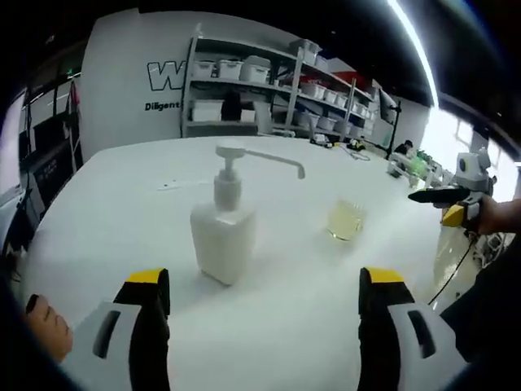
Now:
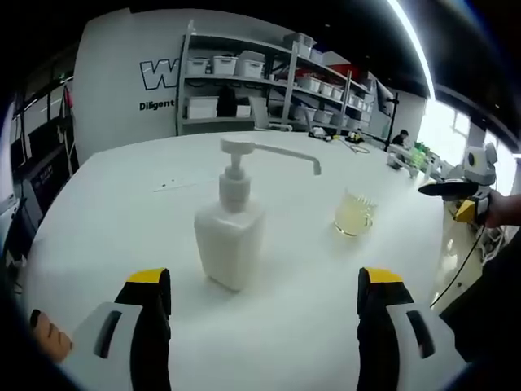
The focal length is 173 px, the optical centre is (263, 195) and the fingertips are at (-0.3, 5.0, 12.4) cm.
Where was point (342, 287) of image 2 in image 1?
[335, 289]
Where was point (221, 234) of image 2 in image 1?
[214, 230]
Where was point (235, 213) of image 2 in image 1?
[227, 212]
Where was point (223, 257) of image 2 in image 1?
[215, 252]
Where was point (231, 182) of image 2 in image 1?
[224, 182]
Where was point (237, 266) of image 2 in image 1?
[228, 261]
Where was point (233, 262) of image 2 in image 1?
[224, 256]
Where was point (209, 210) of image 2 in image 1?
[204, 208]
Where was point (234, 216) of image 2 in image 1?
[227, 214]
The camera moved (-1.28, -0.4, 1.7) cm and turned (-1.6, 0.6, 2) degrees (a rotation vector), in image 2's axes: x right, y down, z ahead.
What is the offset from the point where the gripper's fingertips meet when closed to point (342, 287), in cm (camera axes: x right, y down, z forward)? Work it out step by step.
In image 1: (335, 289)
Lens distortion: too large to triangulate
Estimated depth: about 22.7 cm
Right of the camera: about 12.5 cm
Down from the camera: about 14.7 cm
From the fingertips = (right, down, depth) - fingertips = (12.5, 14.7, 22.7) - (-0.3, 5.0, 12.4) = (12.8, 9.7, 10.3) cm
Is that point where the fingertips would close? no
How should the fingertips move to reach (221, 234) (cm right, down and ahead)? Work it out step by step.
In image 1: (214, 230)
Lens distortion: small
Corrected for the turn = (214, 230) rotated by (1.6, -0.6, -2) degrees = (213, 227)
Parallax in x = 213 - 221 = -8 px, too small to triangulate
Estimated depth: about 15.9 cm
Right of the camera: about -4.0 cm
Down from the camera: about 3.7 cm
From the fingertips = (right, down, depth) - fingertips = (-4.0, 3.7, 15.9) - (-0.3, 5.0, 12.4) = (-3.7, -1.3, 3.5) cm
Is that point where the fingertips would close? no
